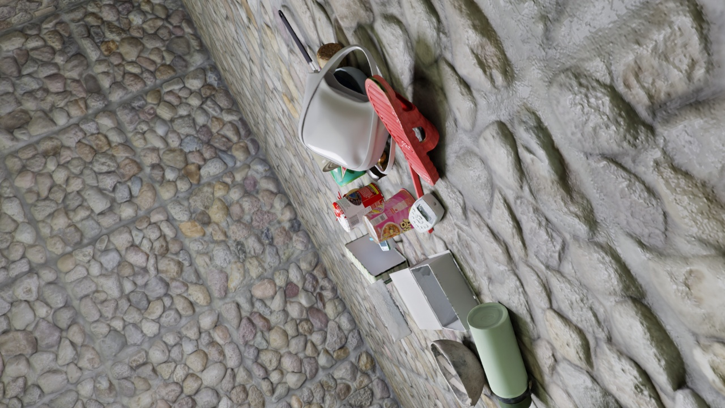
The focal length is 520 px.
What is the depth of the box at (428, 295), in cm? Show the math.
Endpoints: (425, 258), (465, 331)
Real span ≈ 19.6 cm
Apparent span = √((465 − 425)² + (331 − 258)²) = 83 px
Distance from the camera = focal length × real span ÷ apparent span = 520 × 19.6 ÷ 83 = 122.8 cm
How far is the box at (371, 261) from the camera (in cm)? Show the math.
Endpoints: (355, 239), (387, 276)
Real span ≈ 14.0 cm
Apparent span = √((387 − 355)² + (276 − 239)²) = 49 px
Distance from the camera = focal length × real span ÷ apparent span = 520 × 14.0 ÷ 49 = 148.6 cm
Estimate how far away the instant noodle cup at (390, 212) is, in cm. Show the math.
Endpoints: (369, 234), (415, 200)
Real span ≈ 12.6 cm
Apparent span = √((415 − 369)² + (234 − 200)²) = 57 px
Distance from the camera = focal length × real span ÷ apparent span = 520 × 12.6 ÷ 57 = 114.9 cm
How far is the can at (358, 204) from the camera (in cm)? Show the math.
Endpoints: (336, 219), (377, 185)
Real span ≈ 13.8 cm
Apparent span = √((377 − 336)² + (219 − 185)²) = 53 px
Distance from the camera = focal length × real span ÷ apparent span = 520 × 13.8 ÷ 53 = 135.4 cm
